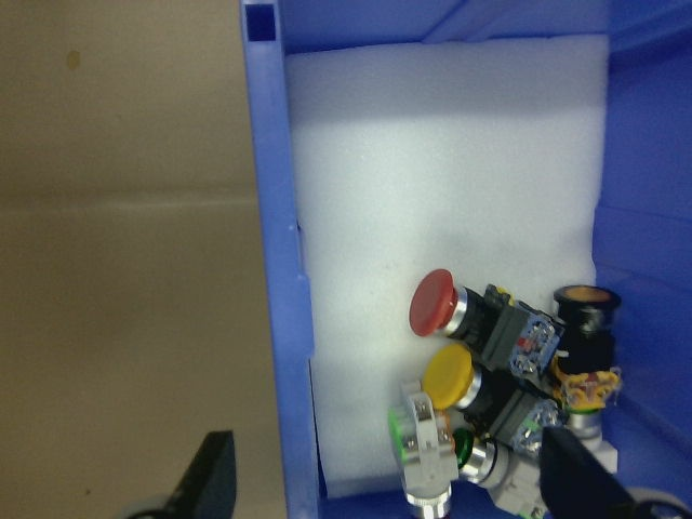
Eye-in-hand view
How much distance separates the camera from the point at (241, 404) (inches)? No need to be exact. 12
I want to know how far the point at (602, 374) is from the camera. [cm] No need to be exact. 26
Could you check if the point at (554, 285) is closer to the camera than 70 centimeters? Yes.
